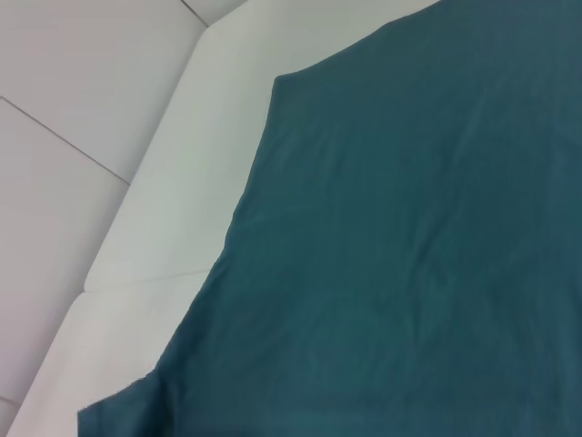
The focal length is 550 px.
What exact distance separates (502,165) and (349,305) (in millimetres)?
156

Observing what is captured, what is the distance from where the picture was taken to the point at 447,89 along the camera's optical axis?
499 mm

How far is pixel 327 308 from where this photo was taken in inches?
17.74

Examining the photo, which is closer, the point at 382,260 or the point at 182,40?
the point at 382,260

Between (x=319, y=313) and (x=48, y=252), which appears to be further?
(x=48, y=252)

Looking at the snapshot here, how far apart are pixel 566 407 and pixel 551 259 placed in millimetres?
91

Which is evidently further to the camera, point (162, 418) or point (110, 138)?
point (110, 138)

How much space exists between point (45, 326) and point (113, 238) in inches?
6.12

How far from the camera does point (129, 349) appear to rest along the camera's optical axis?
0.632m

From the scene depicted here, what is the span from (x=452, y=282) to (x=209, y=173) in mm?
437

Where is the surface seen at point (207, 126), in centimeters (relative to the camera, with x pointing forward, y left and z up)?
(83.2, 13.4, 14.2)

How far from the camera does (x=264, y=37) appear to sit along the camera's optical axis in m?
0.874

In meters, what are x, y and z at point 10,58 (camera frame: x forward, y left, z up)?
(0.806, 0.415, 0.234)

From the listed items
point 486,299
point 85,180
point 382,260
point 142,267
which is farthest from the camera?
point 85,180

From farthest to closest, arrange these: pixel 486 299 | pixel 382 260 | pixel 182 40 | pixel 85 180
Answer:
pixel 182 40 > pixel 85 180 > pixel 382 260 > pixel 486 299

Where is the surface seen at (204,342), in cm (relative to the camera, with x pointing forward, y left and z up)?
(53.5, 9.0, -11.9)

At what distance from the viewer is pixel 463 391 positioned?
0.336m

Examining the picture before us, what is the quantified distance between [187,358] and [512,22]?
1.417 feet

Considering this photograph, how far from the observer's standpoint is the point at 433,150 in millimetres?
469

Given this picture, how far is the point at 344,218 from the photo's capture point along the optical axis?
1.633 ft

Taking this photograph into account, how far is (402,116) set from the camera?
52.3 centimetres

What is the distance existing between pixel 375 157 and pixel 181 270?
0.274 metres

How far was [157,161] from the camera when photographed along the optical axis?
89.2 cm
